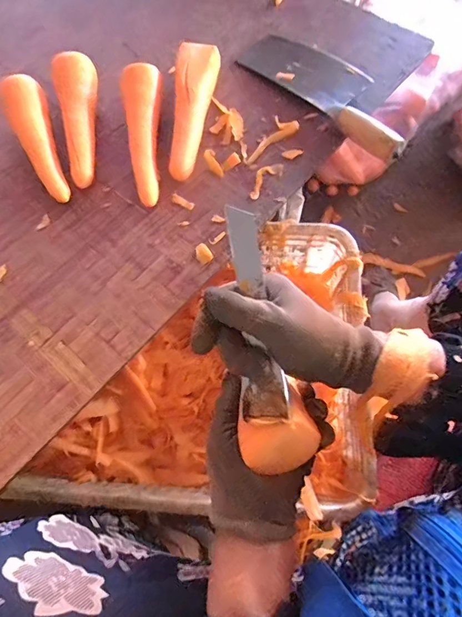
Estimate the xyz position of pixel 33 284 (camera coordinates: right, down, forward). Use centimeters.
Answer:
(-22.0, -2.7, 45.6)

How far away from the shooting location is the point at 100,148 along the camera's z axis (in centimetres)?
52.8

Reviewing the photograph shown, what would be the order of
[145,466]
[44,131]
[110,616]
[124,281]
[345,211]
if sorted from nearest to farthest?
[110,616]
[124,281]
[44,131]
[145,466]
[345,211]

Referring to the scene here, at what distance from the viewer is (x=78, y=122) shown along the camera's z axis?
50.0cm

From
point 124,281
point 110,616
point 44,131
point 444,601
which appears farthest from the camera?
point 44,131

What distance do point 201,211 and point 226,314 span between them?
0.22 meters

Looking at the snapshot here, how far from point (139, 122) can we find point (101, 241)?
0.15 meters

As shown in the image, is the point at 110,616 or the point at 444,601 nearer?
the point at 444,601

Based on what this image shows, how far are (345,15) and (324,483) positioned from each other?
0.65 m

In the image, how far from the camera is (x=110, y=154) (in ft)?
1.72

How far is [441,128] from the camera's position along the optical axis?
3.139 feet

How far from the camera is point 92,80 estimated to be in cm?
52.2

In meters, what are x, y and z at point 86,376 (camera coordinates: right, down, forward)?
(-0.147, 0.069, 0.417)

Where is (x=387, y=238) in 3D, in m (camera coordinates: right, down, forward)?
(0.338, -0.150, 0.880)

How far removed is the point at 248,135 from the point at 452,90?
628 mm

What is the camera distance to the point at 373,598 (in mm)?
269

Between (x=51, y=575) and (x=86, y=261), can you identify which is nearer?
(x=51, y=575)

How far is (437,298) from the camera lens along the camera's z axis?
0.57 meters

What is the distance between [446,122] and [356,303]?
69.8 cm

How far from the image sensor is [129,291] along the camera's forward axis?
447 millimetres

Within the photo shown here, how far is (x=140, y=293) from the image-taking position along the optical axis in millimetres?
447

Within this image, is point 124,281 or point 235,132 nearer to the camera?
point 124,281

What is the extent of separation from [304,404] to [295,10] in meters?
0.56
